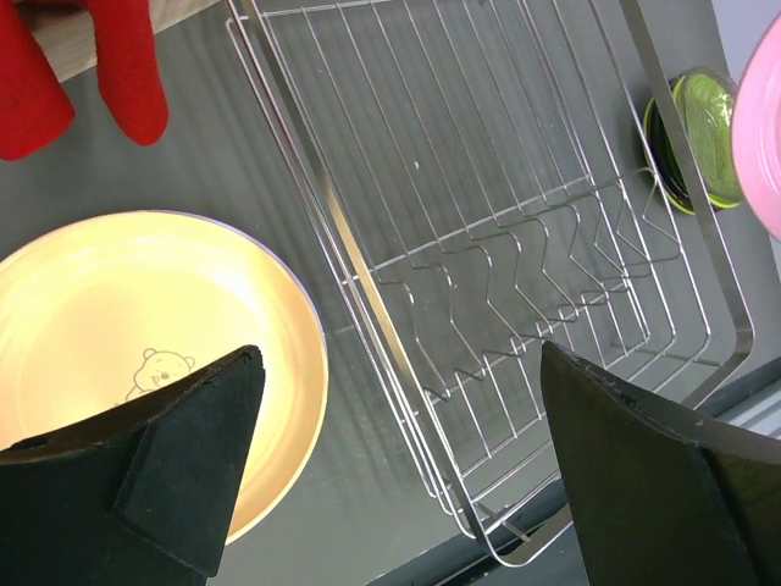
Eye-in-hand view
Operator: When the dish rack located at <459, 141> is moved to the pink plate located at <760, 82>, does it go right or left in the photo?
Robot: right
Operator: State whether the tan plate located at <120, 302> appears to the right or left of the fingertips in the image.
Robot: left
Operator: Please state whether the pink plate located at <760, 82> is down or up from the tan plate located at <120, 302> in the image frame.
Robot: up
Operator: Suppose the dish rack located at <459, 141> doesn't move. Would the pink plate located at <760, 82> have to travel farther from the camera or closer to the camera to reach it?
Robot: farther
